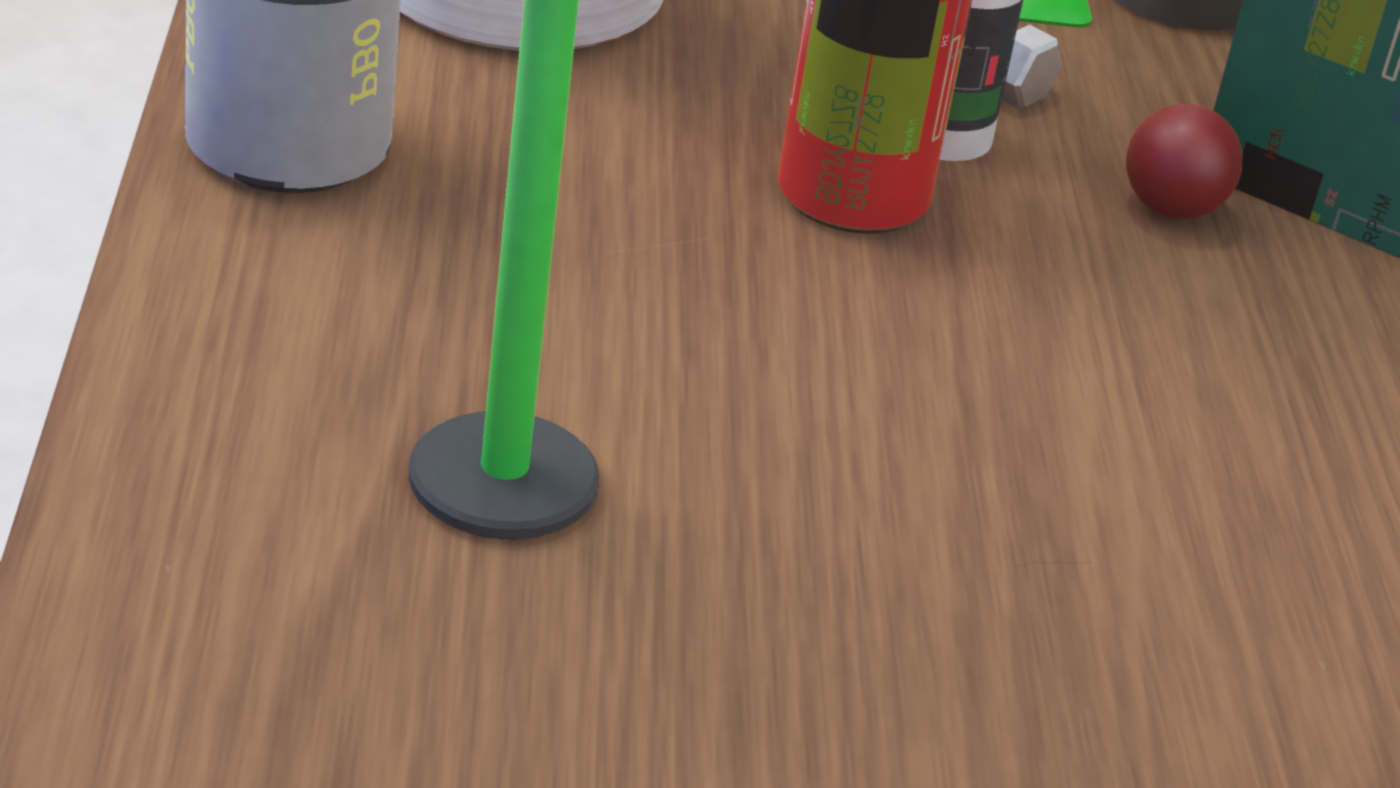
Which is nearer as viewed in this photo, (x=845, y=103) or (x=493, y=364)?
(x=493, y=364)

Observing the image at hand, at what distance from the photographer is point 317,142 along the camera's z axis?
1.042 metres

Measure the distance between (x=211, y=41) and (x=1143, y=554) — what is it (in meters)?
0.412

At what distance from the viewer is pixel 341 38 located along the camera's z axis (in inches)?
40.09

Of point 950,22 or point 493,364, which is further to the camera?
point 950,22

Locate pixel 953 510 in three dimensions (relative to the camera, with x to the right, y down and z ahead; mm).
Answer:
(92, 42, 943)

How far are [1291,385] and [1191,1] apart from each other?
298mm

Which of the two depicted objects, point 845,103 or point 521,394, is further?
point 845,103

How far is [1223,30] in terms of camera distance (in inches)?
50.51

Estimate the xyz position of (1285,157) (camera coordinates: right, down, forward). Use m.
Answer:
(0.255, -0.103, 1.135)

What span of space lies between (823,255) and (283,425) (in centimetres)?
25.2

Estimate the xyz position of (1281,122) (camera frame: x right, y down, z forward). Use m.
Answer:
(0.252, -0.118, 1.129)

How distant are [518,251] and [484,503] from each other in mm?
96

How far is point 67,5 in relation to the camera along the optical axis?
2.866 m

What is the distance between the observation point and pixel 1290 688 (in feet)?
2.906

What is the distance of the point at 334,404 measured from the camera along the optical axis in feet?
3.111

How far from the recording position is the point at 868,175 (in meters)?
1.067

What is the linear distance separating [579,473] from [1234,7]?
0.515 m

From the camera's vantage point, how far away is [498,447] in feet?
2.968

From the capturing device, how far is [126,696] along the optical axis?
814 mm

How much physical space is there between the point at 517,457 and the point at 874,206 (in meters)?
0.238
